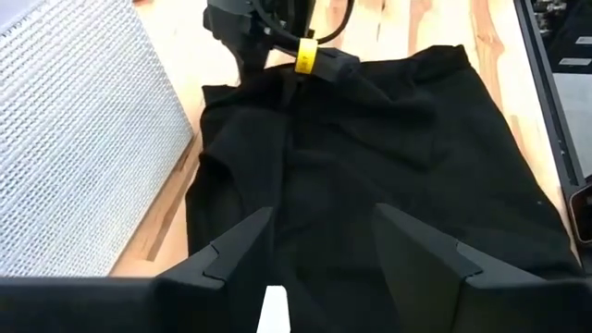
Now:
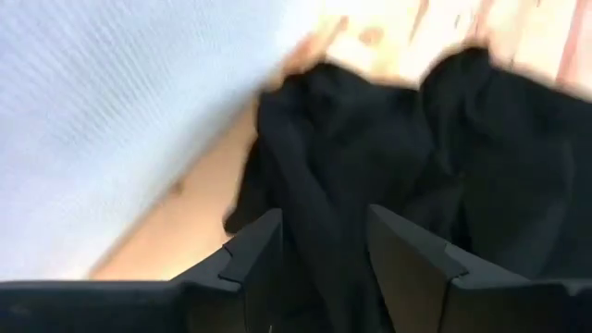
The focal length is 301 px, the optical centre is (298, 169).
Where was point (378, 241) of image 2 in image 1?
on the gripper
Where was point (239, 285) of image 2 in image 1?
on the gripper
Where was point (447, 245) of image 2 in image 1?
on the gripper
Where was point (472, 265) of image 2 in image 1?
on the gripper
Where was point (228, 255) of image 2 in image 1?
on the gripper
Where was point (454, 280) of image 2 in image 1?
on the gripper
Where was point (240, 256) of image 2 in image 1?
on the gripper
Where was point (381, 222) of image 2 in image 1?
on the gripper
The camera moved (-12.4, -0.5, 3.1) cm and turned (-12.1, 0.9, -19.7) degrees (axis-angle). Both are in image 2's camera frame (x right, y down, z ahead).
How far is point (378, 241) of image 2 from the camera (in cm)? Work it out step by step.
Match in image 1: it moves with the camera, so can't triangulate
Depth ≈ 9.2 cm
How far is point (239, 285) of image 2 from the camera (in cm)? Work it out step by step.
Match in image 1: it moves with the camera, so can't triangulate
Depth ≈ 5.9 cm
